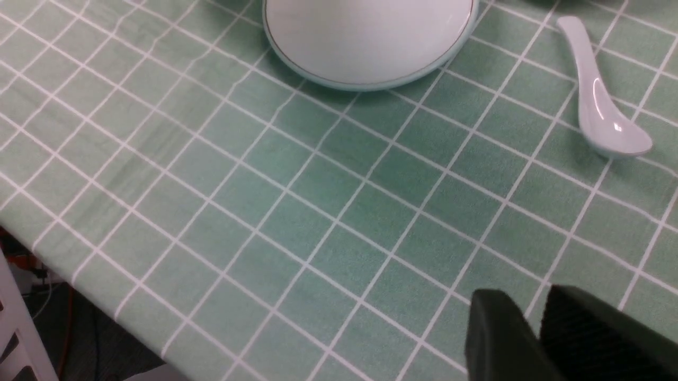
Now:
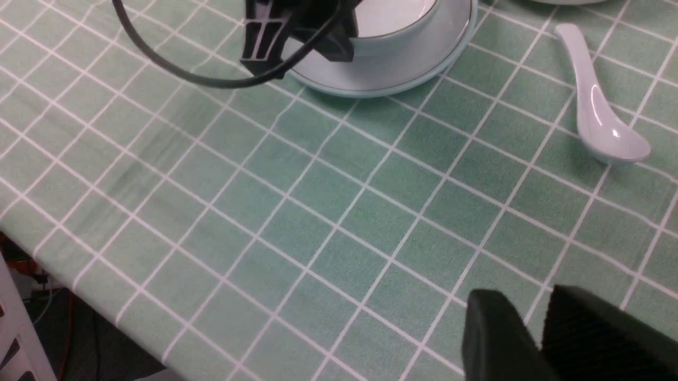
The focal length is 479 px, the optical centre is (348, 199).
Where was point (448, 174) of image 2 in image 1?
[448, 169]
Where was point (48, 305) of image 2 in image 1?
[47, 299]
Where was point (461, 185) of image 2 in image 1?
[462, 179]
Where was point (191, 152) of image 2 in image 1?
[190, 145]
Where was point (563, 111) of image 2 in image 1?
[565, 105]
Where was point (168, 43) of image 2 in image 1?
[167, 35]
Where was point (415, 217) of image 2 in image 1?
[415, 212]
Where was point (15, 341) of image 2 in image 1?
[14, 335]
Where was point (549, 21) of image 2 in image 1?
[550, 14]
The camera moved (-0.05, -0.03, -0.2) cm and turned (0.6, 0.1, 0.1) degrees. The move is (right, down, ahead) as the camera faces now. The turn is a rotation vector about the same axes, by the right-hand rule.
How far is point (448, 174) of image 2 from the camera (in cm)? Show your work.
In image 1: (448, 169)
Lens distortion: small
Corrected for the turn = (448, 169) rotated by (-0.6, -0.1, -0.1) degrees = (447, 174)
Shift in x = 447 - 448 = -1 px, too small to triangulate
Depth by eye: about 37.0 cm
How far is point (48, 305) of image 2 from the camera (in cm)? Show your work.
In image 1: (47, 299)
Lens distortion: small
Corrected for the turn = (47, 299) rotated by (-0.6, -0.1, -0.1) degrees = (45, 305)
Shift in x = 45 - 48 = -3 px, too small to triangulate
Depth by eye: about 107.3 cm
